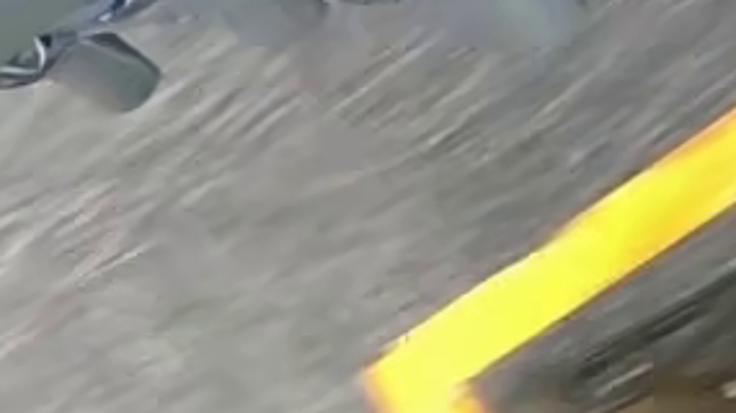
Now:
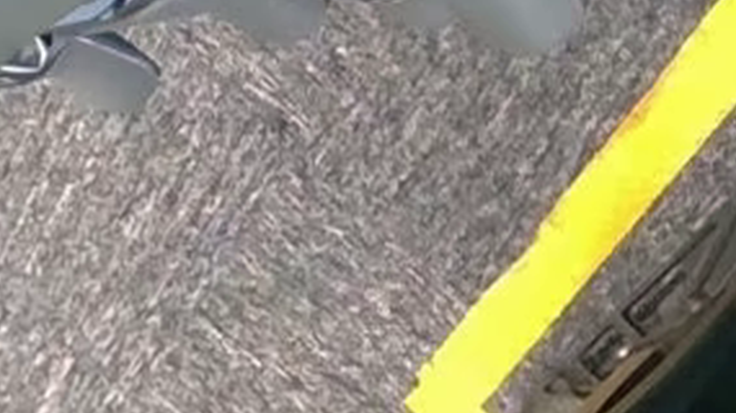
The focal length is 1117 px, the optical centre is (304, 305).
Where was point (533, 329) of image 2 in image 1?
[530, 326]
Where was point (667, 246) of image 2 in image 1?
[694, 279]
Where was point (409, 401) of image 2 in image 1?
[375, 369]
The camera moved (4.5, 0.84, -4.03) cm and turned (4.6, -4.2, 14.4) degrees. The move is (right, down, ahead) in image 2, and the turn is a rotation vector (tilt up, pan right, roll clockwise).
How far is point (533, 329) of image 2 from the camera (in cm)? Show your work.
In image 1: (530, 326)
Lens distortion: small
Without the rotation = (530, 326) rotated by (-4.6, 4.2, -14.4) degrees = (626, 348)
Disparity in x = 626 - 533 = 93 px
Pixels from centre = 626 - 304 = 322 px
Depth = (focal length * move right - pixels from centre * move ahead) / disparity = (1117 * 4.5 - 322 * (-4.03)) / 93 = (5026.5 - (-1297.66)) / 93 = 6324.16 / 93 = 68.0 cm
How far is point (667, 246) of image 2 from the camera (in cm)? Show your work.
In image 1: (694, 279)
Lens distortion: small
Without the rotation = (694, 279) rotated by (-4.6, 4.2, -14.4) degrees = (779, 259)
Disparity in x = 779 - 667 = 112 px
Pixels from centre = 779 - 304 = 475 px
Depth = (focal length * move right - pixels from centre * move ahead) / disparity = (1117 * 4.5 - 475 * (-4.03)) / 112 = (5026.5 - (-1914.25)) / 112 = 6940.75 / 112 = 62.0 cm
